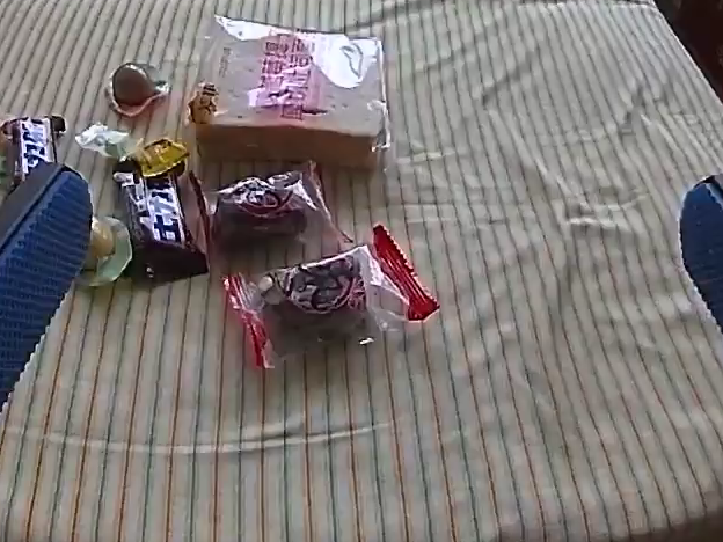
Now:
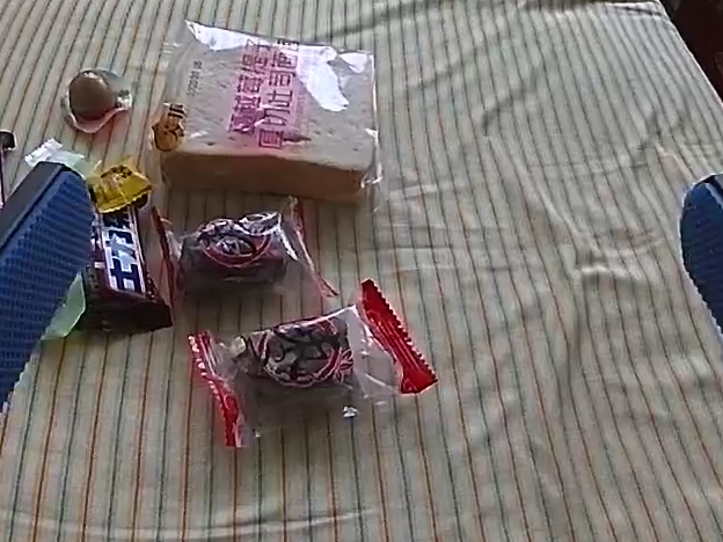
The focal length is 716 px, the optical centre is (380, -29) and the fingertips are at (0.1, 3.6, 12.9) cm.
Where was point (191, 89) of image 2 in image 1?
[222, 73]
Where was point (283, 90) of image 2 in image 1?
[302, 71]
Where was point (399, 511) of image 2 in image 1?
[408, 425]
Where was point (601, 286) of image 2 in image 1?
[590, 235]
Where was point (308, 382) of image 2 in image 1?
[326, 309]
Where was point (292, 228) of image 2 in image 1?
[312, 186]
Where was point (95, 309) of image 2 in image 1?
[140, 258]
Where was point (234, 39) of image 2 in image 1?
[259, 31]
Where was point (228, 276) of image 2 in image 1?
[257, 225]
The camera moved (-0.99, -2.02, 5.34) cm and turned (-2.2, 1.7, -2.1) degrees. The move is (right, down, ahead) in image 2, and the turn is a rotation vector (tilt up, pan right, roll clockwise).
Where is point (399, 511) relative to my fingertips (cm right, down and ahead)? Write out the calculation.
In image 1: (408, 425)
Lens distortion: too large to triangulate
Depth ~ 21.1 cm
Right of the camera ~ 0.7 cm
Down from the camera ~ 20.2 cm
From the fingertips = (right, down, depth) - fingertips = (0.7, 20.2, 21.1) - (0.1, 3.6, 12.9) = (0.6, 16.6, 8.2) cm
Between the fingers? no
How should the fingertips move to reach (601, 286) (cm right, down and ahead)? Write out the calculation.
In image 1: (590, 235)
Lens distortion: too large to triangulate
Depth ~ 31.0 cm
Right of the camera ~ 10.7 cm
Down from the camera ~ 15.2 cm
From the fingertips = (right, down, depth) - fingertips = (10.7, 15.2, 31.0) - (0.1, 3.6, 12.9) = (10.6, 11.6, 18.1) cm
Between the fingers? no
